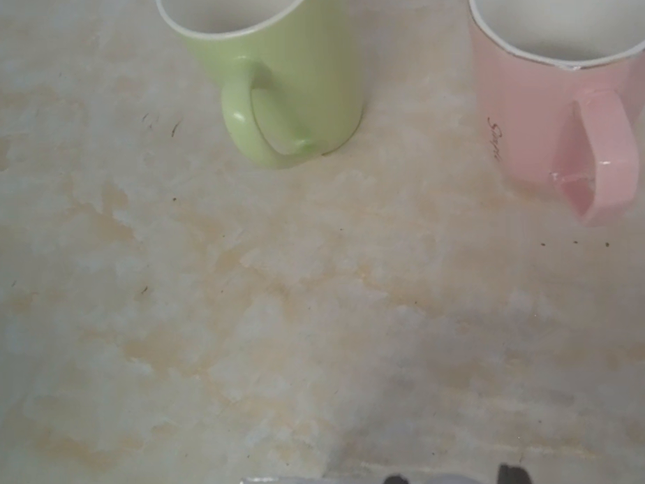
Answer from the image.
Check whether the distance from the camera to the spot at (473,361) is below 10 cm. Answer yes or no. no
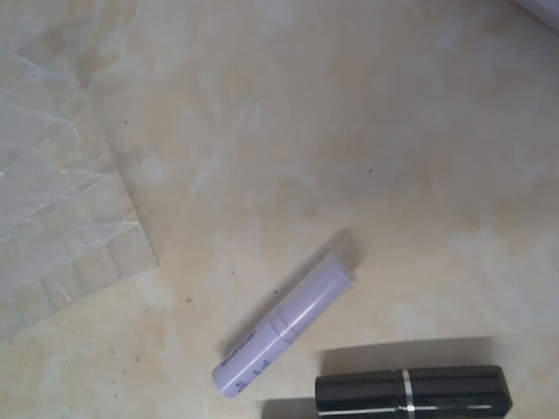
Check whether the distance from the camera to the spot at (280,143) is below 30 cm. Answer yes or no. yes
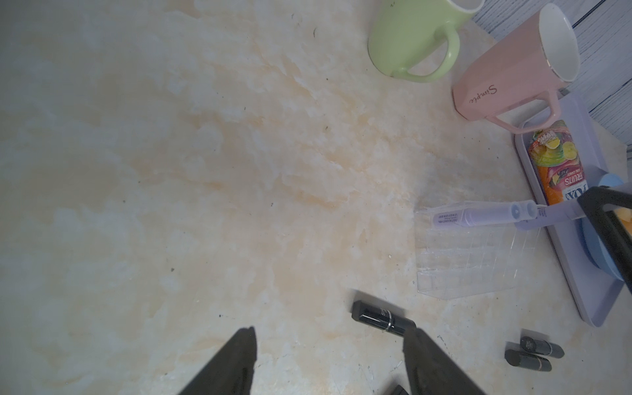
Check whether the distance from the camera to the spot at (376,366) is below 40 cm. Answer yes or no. yes
